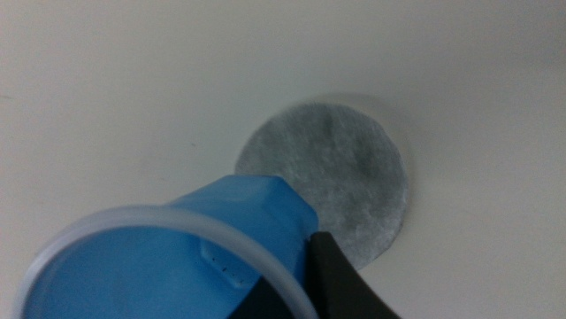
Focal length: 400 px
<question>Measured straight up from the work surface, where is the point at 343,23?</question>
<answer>about 0.000m</answer>
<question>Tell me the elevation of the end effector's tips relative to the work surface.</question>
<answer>about 0.089m</answer>
